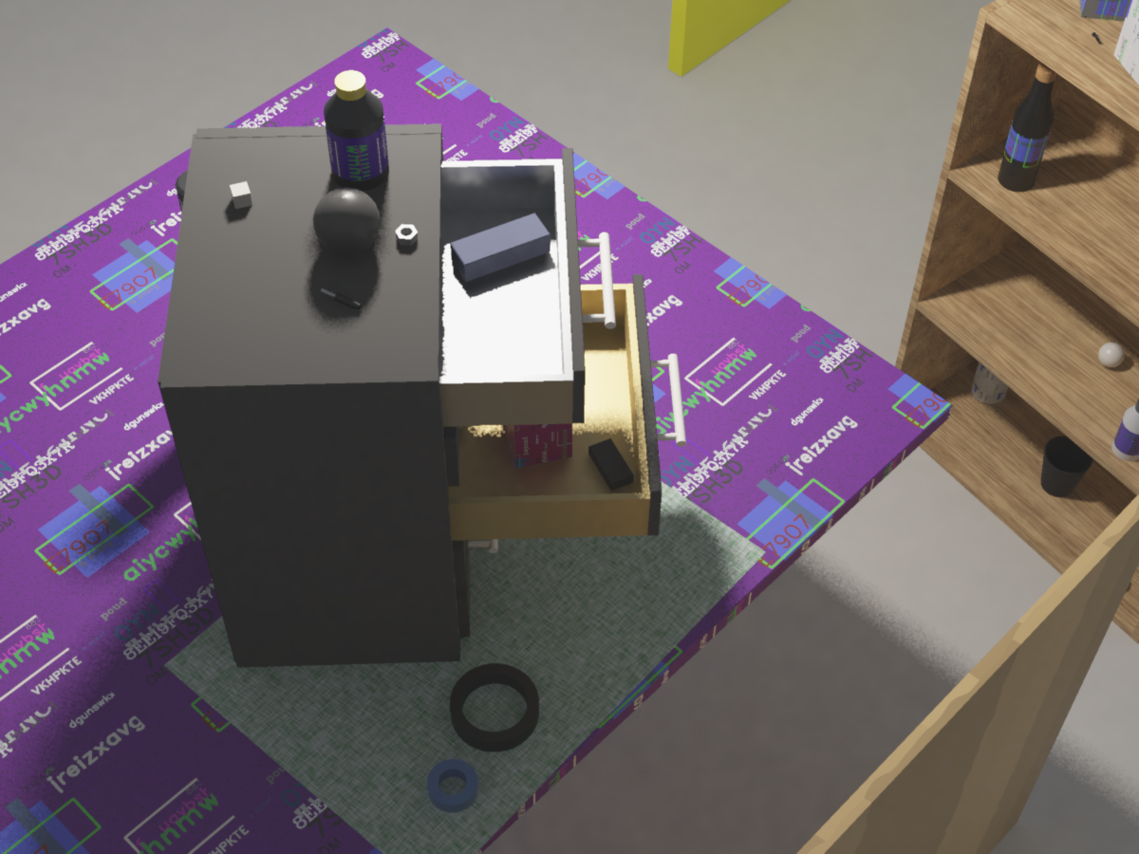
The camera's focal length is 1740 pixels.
I want to know how far the ball at pixel <346, 221> is from the camera. Use meters. A rough figure will do. Answer in JSON.
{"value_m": 1.7}
What distance separates the bottle from the camera (meters)? A rough figure will do. Answer in JSON.
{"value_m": 1.7}
Need depth of the nut from the camera. Use meters. A rough figure will do. Answer in JSON.
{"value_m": 1.8}
For the ball at pixel <346, 221>, is its width over 0.09 m? Answer in JSON.
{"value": false}
I'd like the distance from the camera to the block at pixel <610, 464>. Use meters. A rough figure will do. Answer in JSON.
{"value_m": 1.9}
